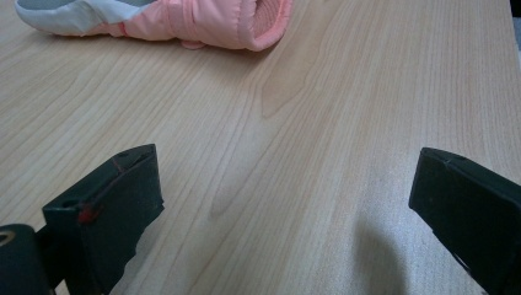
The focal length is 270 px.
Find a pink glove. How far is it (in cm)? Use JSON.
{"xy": [229, 23], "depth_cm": 14.8}
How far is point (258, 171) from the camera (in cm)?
12.5
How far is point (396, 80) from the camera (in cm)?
15.4
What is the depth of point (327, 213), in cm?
11.1
